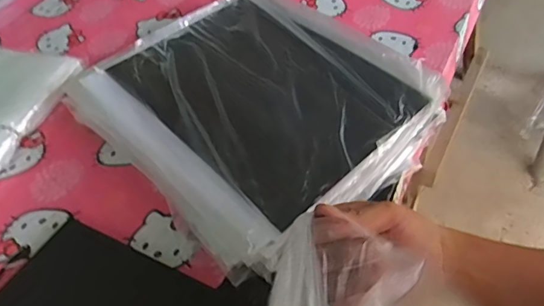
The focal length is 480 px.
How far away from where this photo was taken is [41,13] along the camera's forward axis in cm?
95.1

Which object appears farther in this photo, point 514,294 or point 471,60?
point 471,60

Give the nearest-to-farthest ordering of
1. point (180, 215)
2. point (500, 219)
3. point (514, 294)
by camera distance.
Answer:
point (514, 294) < point (180, 215) < point (500, 219)

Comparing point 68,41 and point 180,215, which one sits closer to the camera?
point 180,215

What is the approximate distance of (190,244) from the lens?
54.9cm

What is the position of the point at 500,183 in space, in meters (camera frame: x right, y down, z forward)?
(0.800, 0.109, 1.616)

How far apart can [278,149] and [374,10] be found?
1.286 feet

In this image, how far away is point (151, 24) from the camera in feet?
2.824

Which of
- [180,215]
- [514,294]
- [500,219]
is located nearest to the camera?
[514,294]

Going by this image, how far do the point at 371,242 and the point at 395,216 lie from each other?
5.0 centimetres

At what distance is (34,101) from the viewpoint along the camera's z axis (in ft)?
2.367

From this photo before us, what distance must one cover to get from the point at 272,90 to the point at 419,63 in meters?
0.186

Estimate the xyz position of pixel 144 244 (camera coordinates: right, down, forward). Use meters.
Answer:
(-0.143, 0.103, 0.567)

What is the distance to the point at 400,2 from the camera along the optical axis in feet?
2.668

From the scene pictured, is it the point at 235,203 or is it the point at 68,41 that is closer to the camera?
the point at 235,203

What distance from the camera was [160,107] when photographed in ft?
2.024

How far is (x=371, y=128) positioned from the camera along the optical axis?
1.797ft

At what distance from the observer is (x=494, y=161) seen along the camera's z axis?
169.8 centimetres

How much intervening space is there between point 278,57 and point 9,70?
0.422 m

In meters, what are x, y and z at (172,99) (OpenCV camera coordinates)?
(-0.126, -0.068, 0.625)

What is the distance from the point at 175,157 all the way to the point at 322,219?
29.6 centimetres

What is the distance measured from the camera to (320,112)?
1.884 ft
